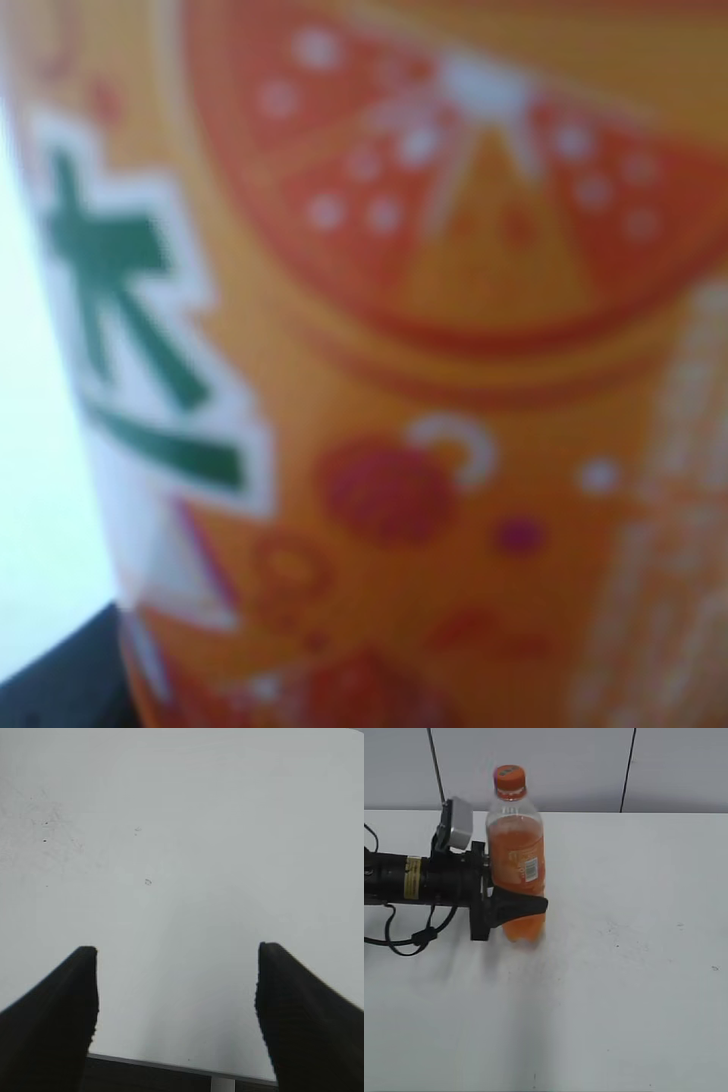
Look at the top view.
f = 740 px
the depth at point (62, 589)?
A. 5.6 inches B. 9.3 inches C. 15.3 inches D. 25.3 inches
B
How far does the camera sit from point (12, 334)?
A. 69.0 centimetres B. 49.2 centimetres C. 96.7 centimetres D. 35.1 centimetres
D
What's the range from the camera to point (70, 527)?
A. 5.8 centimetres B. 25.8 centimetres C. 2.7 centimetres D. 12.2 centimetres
B
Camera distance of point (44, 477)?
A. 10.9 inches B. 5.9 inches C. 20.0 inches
A
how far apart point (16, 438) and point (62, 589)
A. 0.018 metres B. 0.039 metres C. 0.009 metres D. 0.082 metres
D
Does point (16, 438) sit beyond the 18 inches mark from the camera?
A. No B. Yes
A
